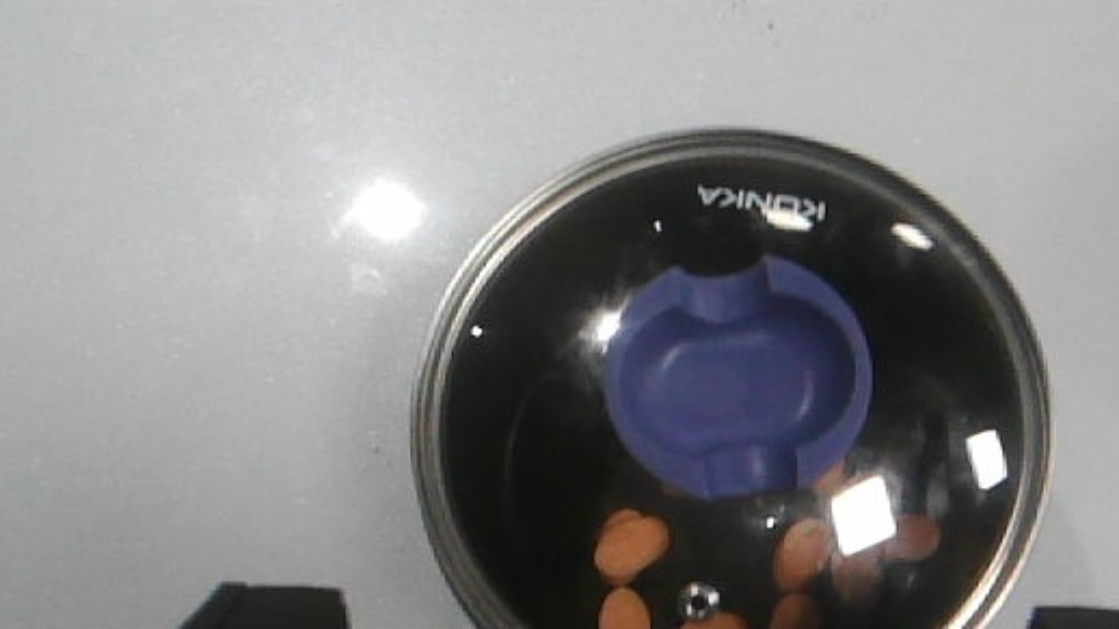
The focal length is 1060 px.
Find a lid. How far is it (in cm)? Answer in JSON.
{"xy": [731, 431], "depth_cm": 24.2}
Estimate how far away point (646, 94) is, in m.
0.405
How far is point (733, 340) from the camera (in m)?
0.246
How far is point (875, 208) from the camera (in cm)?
29.4
